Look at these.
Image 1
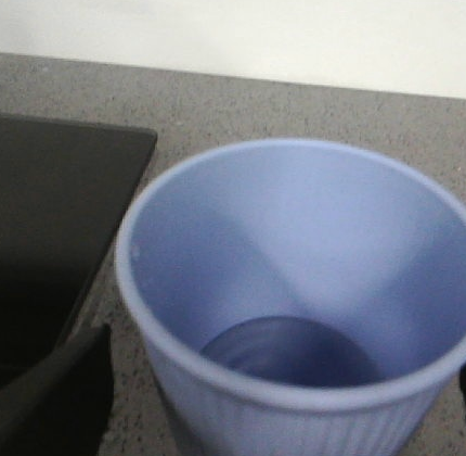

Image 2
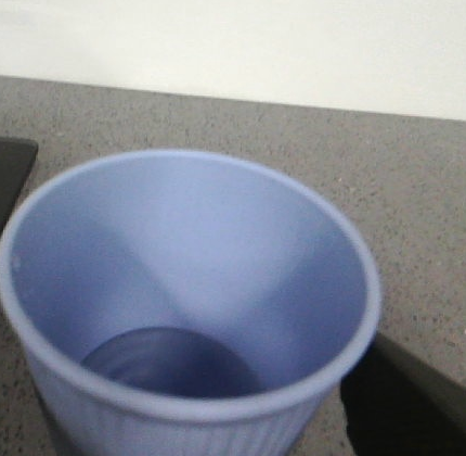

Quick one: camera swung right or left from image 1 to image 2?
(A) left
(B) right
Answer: B
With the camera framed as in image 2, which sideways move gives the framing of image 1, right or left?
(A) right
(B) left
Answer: B
